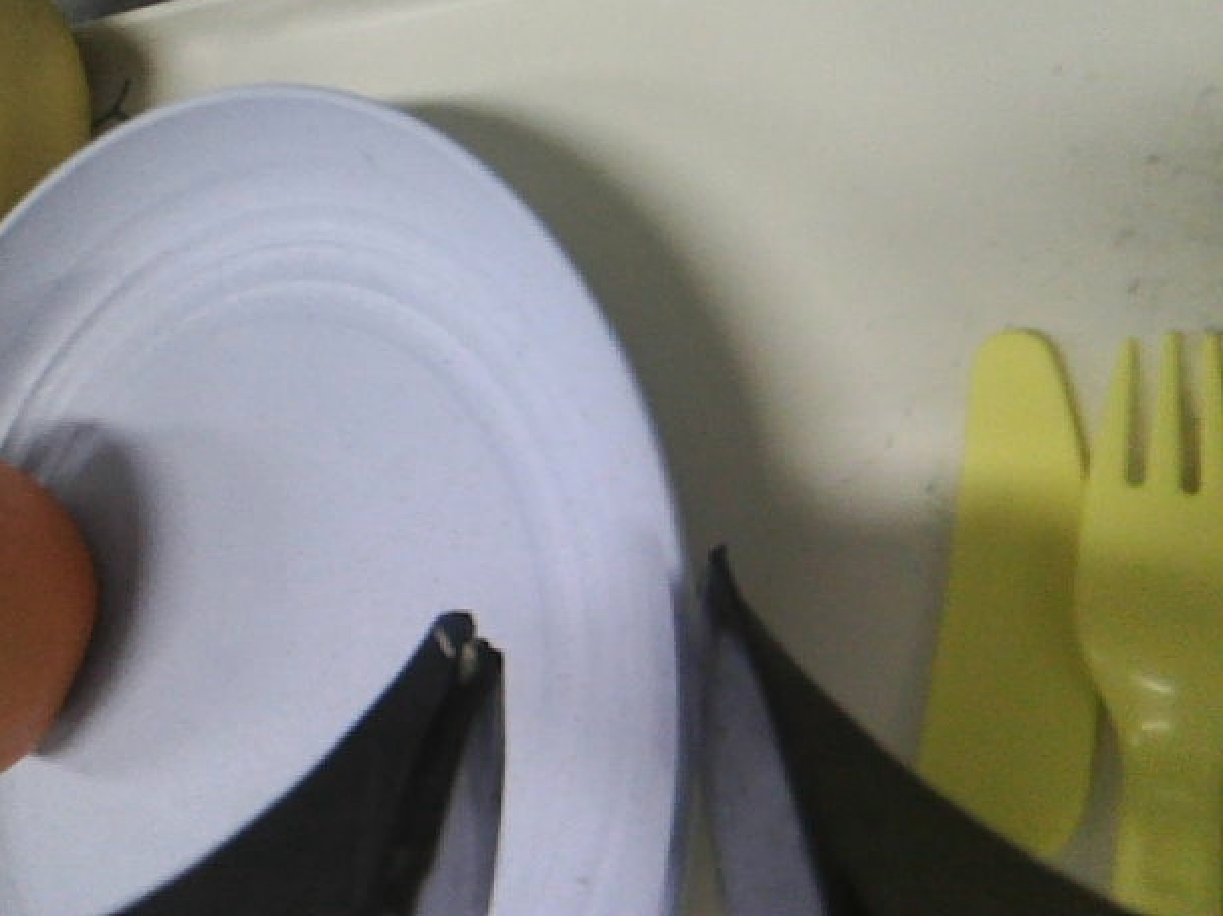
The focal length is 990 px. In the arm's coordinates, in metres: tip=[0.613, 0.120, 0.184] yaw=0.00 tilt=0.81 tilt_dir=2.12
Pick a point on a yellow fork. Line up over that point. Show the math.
Yellow fork: at (1149, 571)
Going straight down, the gripper lands at: (694, 686)
Error right in the image ≈ 0.058 m
Error up in the image ≈ 0.013 m
Image right, in the arm's axes = (cos(yaw), sin(yaw)) = (cos(0.00), sin(0.00)) = (1.000, 0.000)
Image up, in the arm's axes = (-sin(yaw), cos(yaw)) = (0.000, 1.000)
Move = error right × image right + error up × image up = 0.058 × (1.000, 0.000) + 0.013 × (0.000, 1.000) = (0.058, 0.013) m
Target = tip + move = (0.613, 0.120) + (0.058, 0.013) = (0.671, 0.133) m
Length of the move = √(0.058² + 0.013²) = 0.059 m
Lined up before moving (within 0.02 m)? 0.059 ≥ 0.02, so no
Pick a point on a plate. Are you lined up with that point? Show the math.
Plate: at (319, 390)
Going straight down, the gripper lands at: (694, 686)
Error right in the image ≈ -0.083 m
Error up in the image ≈ 0.061 m
Image right, in the arm's axes = (cos(yaw), sin(yaw)) = (cos(0.00), sin(0.00)) = (1.000, 0.000)
Image up, in the arm's axes = (-sin(yaw), cos(yaw)) = (0.000, 1.000)
Move = error right × image right + error up × image up = -0.083 × (1.000, 0.000) + 0.061 × (0.000, 1.000) = (-0.083, 0.061) m
Target = tip + move = (0.613, 0.120) + (-0.083, 0.061) = (0.530, 0.181) m
Length of the move = √((-0.083)² + 0.061²) = 0.103 m
Lined up (within 0.02 m)? 0.103 ≥ 0.02, so no
